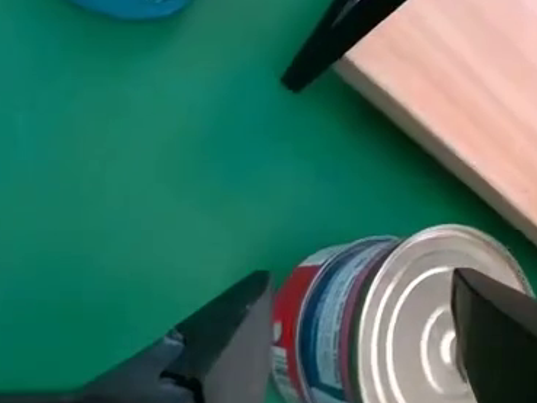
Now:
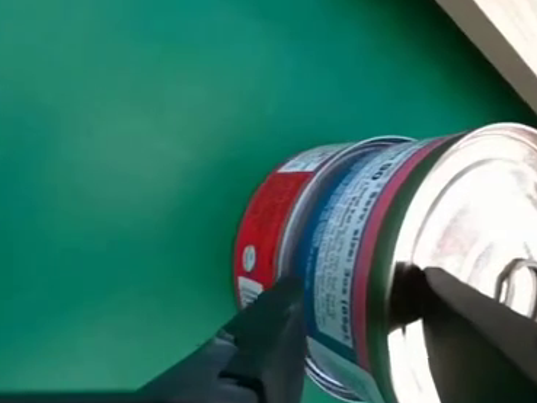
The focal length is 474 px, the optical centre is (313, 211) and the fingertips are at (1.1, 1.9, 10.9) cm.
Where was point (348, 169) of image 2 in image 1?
[342, 262]
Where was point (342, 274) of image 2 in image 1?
[333, 334]
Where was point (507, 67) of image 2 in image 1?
[478, 188]
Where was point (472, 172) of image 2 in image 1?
[425, 260]
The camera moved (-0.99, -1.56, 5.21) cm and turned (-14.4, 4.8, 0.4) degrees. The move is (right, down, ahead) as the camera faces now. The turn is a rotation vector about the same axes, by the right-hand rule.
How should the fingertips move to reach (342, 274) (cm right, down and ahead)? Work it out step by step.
Match in image 1: (333, 334)
Lens distortion: small
Corrected for the turn = (333, 334) rotated by (14.4, -4.8, -0.4) degrees = (293, 212)
Parallax in y = 212 - 274 = -62 px
Pixels from centre = 212 - 211 = 1 px
Depth = (focal length · move down - pixels from centre · move ahead) / parallax = (474 · (-1.56) - 1 · 5.21) / (-62) = (-739.44 - 5.21) / (-62) = -744.65 / (-62) = 12.0 cm
Right of the camera = (x - centre x) · depth / focal length = (342 - 313) · 12.0 / 474 = 0.7 cm
Down from the camera = (y - centre y) · depth / focal length = (274 - 211) · 12.0 / 474 = 1.6 cm
Offset = (right, down, depth) - fingertips = (0.7, 1.6, 12.0) - (1.1, 1.9, 10.9) = (-0.4, -0.3, 1.1) cm
Would the fingertips close on that exact spot? maybe
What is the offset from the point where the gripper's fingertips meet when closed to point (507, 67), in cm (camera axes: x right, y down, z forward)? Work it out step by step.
Match in image 1: (478, 188)
Lens distortion: small
Corrected for the turn = (478, 188) rotated by (14.4, -4.8, -0.4) degrees = (440, 66)
Parallax in x = 440 - 507 = -67 px
Pixels from centre = 440 - 313 = 127 px
Depth = (focal length · move right - pixels from centre · move ahead) / parallax = (474 · (-0.99) - 127 · 5.21) / (-67) = (-469.26 - 661.67) / (-67) = -1130.93 / (-67) = 16.9 cm
Right of the camera = (x - centre x) · depth / focal length = (507 - 313) · 16.9 / 474 = 6.9 cm
Down from the camera = (y - centre y) · depth / focal length = (67 - 211) · 16.9 / 474 = -5.1 cm
Offset = (right, down, depth) - fingertips = (6.9, -5.1, 16.9) - (1.1, 1.9, 10.9) = (5.8, -7.0, 6.0) cm
Would the fingertips close on that exact spot? no
